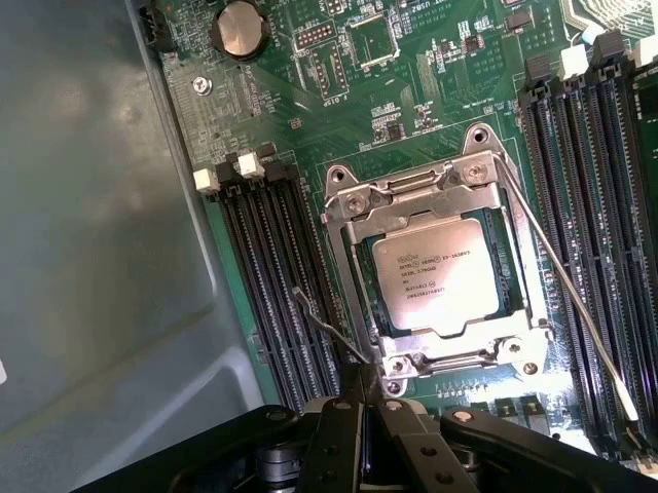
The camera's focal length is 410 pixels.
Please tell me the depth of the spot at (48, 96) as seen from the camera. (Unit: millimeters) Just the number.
120
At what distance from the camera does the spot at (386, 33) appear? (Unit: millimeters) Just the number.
152
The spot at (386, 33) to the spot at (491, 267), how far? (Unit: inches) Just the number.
3.8
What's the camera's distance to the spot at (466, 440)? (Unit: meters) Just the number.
0.095
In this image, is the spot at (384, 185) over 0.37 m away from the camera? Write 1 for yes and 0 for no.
0
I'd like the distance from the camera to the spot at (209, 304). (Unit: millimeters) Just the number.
175
